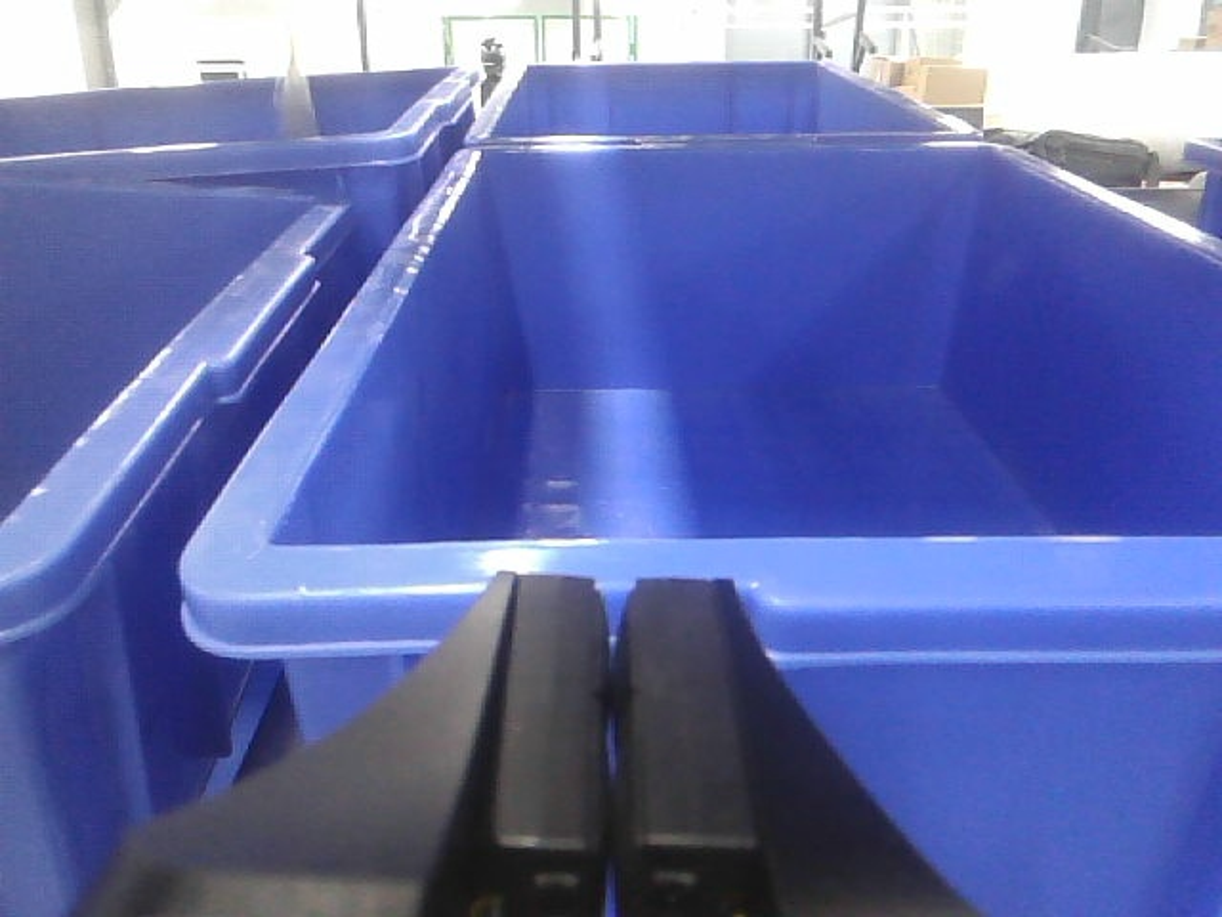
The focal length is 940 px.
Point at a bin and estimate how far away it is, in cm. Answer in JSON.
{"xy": [558, 104], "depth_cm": 100.4}
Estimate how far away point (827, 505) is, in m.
0.526
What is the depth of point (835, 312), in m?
0.643
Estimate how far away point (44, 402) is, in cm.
52.9
